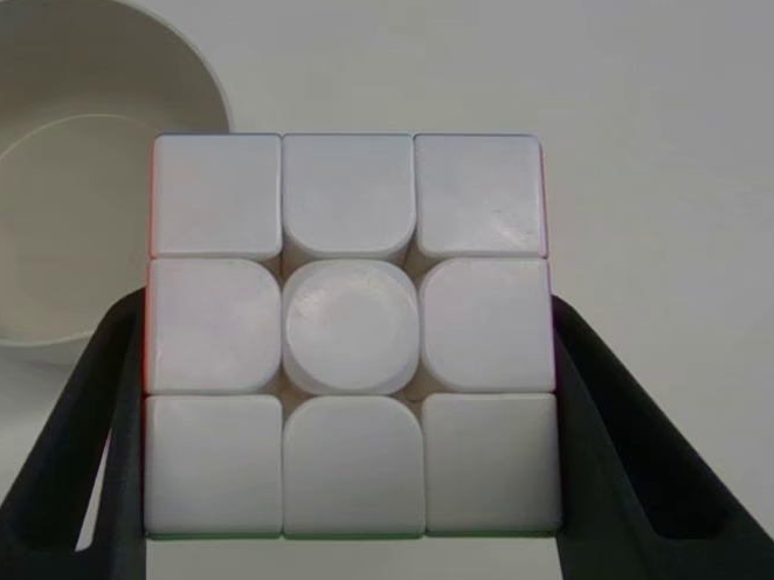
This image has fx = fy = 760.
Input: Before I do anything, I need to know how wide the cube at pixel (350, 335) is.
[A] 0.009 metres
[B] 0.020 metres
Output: [B] 0.020 metres
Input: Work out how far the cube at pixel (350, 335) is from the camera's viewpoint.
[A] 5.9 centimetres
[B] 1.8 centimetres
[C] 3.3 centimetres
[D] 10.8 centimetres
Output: [D] 10.8 centimetres
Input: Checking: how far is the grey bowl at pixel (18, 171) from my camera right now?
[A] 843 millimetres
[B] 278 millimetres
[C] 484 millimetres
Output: [B] 278 millimetres
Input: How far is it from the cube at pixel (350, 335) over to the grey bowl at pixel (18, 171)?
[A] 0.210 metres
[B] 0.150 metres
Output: [A] 0.210 metres
